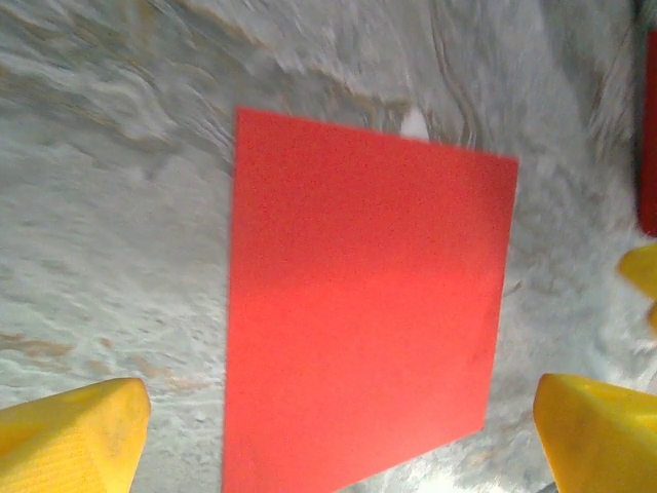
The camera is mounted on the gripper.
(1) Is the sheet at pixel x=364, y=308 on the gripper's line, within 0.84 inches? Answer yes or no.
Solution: no
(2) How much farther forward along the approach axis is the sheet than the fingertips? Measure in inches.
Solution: 4.4
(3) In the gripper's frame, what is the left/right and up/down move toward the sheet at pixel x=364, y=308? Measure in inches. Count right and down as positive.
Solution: (0.6, 2.0)
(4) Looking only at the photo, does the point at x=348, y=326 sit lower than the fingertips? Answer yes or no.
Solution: no
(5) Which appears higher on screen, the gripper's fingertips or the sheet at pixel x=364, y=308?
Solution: the sheet at pixel x=364, y=308
